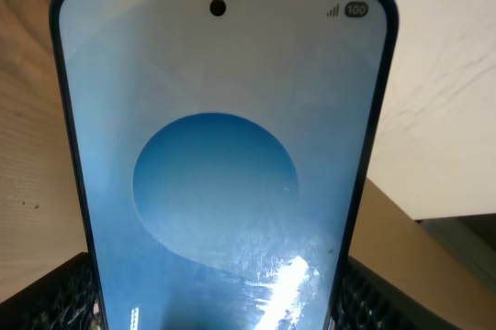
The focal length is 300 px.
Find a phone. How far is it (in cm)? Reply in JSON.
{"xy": [222, 91], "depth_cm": 6.9}
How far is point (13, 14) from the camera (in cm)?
12.3
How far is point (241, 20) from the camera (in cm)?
6.3
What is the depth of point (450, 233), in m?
0.80
